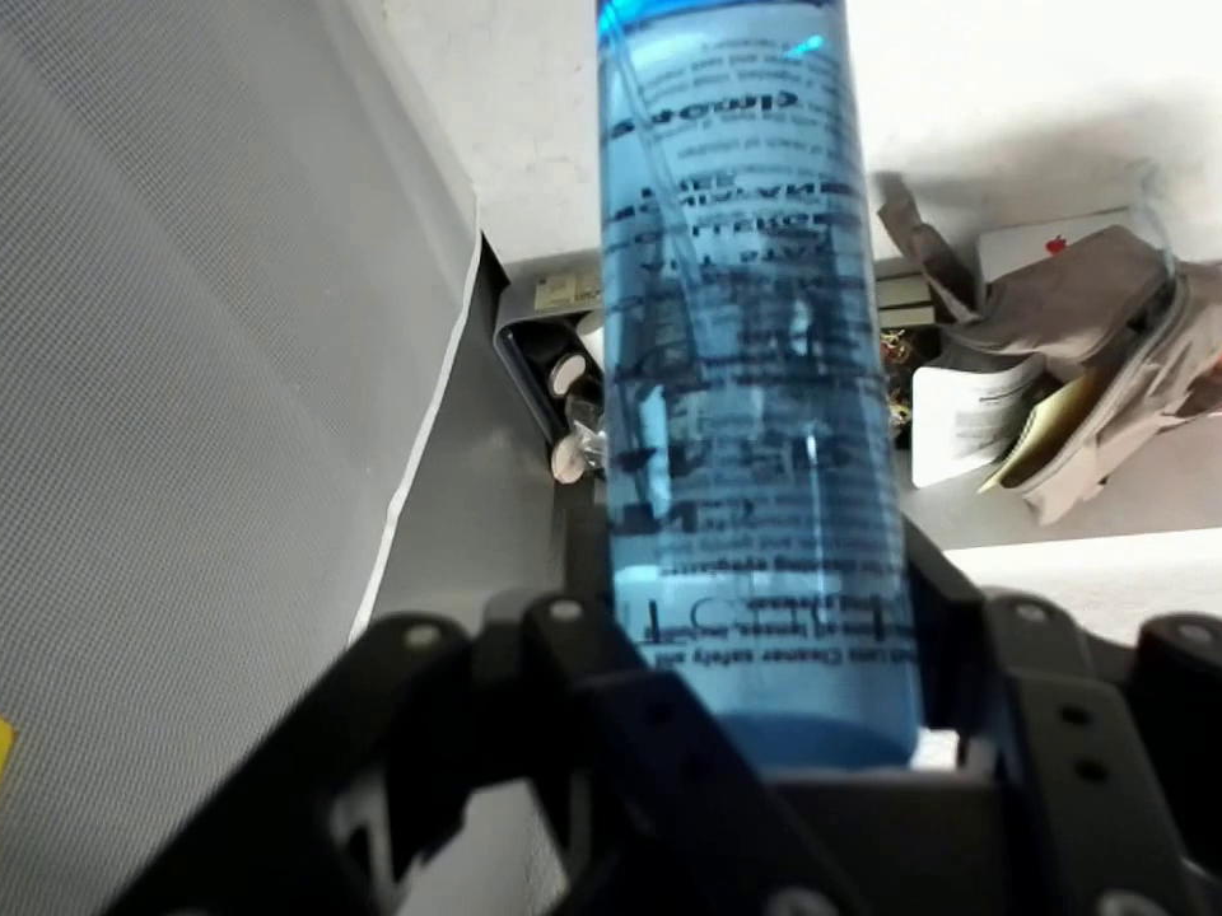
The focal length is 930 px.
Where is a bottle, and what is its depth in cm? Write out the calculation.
Location: (754, 500)
Opposite edges: (605, 397), (880, 369)
Size in the image = √((880 − 605)² + (397 − 369)²) = 276 px
True size ≈ 4.3 cm
Depth = focal length × true size ÷ size in the image = 930 × 4.3 ÷ 276 = 14.5 cm
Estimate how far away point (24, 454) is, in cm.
29.7
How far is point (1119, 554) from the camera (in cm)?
69.8
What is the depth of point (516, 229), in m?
0.681
